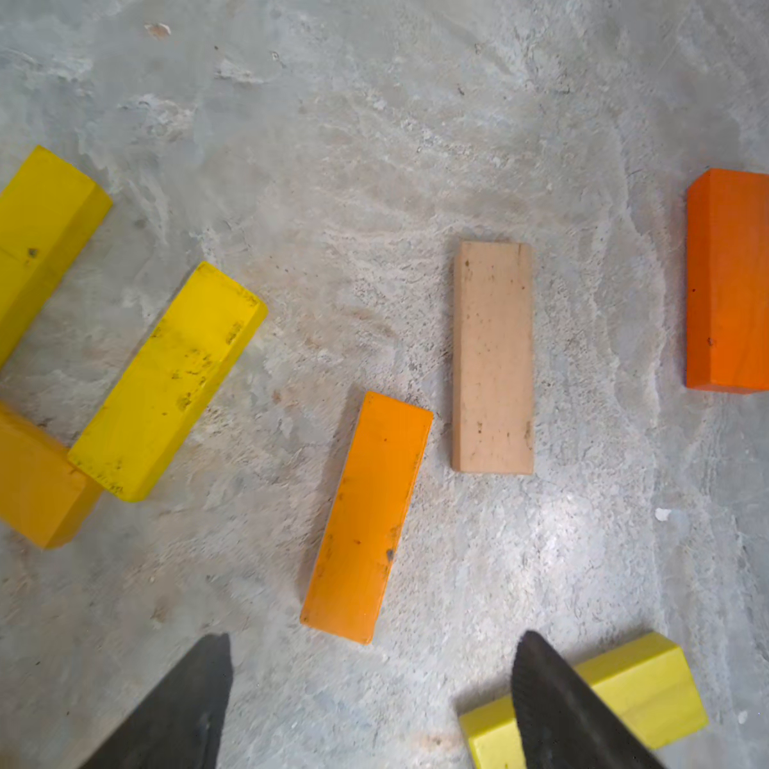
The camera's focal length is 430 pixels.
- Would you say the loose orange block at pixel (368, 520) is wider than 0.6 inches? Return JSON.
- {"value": true}
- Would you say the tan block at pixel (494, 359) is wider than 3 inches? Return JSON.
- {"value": false}
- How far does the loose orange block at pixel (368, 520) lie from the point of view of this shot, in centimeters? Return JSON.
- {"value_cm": 16.3}
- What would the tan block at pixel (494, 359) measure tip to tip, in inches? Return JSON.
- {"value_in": 3.4}
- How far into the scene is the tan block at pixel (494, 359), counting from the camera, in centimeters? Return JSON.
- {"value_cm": 17.0}
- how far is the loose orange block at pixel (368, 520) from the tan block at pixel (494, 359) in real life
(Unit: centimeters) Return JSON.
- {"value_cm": 7.6}
